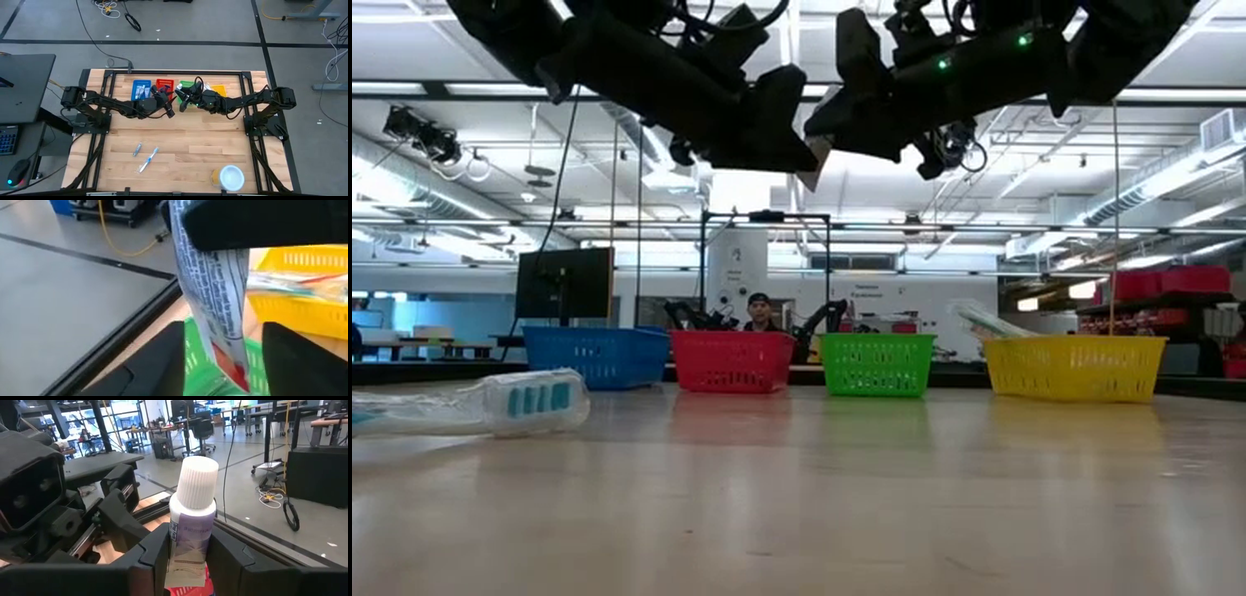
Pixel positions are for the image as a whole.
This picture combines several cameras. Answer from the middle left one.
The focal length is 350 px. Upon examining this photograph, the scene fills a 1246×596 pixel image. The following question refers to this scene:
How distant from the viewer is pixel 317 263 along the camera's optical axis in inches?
16.27

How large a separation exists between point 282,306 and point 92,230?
122.27 inches

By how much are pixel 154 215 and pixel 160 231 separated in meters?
0.398

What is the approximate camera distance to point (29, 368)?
1855 millimetres

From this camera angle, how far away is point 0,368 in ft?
6.248

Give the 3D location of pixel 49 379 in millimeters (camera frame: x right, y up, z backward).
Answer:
(-606, -396, -1745)

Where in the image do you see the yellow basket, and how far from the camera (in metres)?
[324, 288], 0.355 metres

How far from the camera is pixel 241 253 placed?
0.105m

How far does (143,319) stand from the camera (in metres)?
0.461

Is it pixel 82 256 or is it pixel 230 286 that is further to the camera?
pixel 82 256

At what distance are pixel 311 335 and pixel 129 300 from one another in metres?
1.827

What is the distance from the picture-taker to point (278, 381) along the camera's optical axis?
0.296 ft

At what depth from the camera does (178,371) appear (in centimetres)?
9.0

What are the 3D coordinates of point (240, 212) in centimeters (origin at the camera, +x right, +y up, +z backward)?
(1.7, 2.2, -8.7)

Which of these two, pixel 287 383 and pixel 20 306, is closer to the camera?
pixel 287 383

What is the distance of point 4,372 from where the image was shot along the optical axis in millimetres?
1872

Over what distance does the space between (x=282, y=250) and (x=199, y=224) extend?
0.363 metres

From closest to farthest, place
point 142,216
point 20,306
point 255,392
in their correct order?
point 255,392, point 20,306, point 142,216
